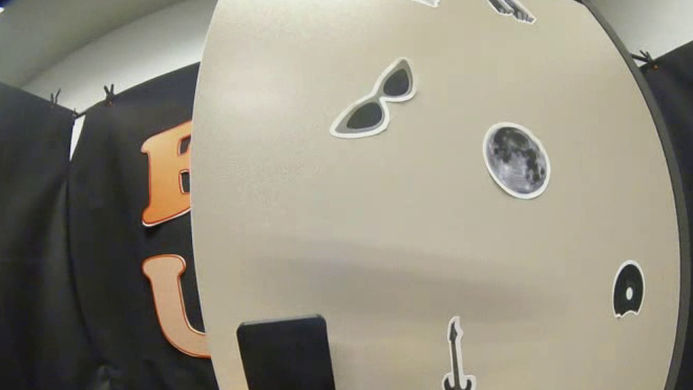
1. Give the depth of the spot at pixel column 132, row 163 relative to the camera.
approximately 32.4 inches
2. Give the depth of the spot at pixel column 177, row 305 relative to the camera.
approximately 27.4 inches
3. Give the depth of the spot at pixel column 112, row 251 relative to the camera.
approximately 29.9 inches
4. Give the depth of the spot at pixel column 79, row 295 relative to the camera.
approximately 27.7 inches
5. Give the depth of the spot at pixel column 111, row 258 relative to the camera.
approximately 29.8 inches
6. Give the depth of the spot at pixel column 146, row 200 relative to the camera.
approximately 30.7 inches
